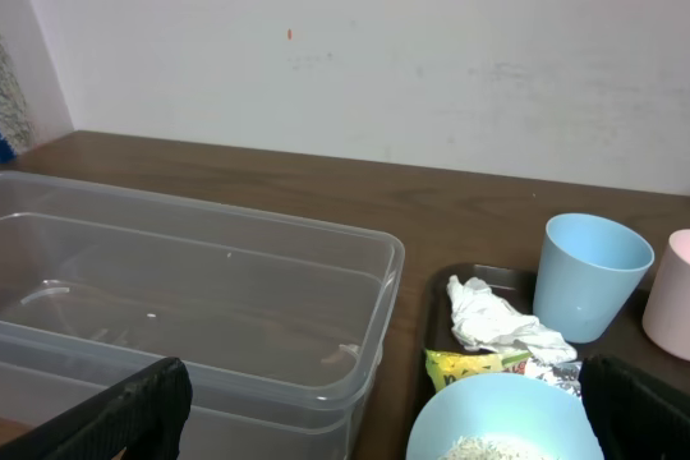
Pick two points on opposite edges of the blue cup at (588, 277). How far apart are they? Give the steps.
Real size ≈ 6.9 cm
Edge pixels: (543, 246), (624, 302)
Size in pixels = √((624 - 543)² + (302 - 246)²) = 98 px
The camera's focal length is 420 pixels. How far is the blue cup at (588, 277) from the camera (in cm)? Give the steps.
Depth = focal length · real size / size in pixels = 420 · 6.9 / 98 = 29.6 cm
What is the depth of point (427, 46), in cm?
53.0
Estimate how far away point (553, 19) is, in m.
0.50
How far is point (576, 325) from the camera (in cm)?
31.2
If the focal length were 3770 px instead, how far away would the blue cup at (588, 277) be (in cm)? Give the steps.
Depth = focal length · real size / size in pixels = 3770 · 6.9 / 98 = 265.4 cm
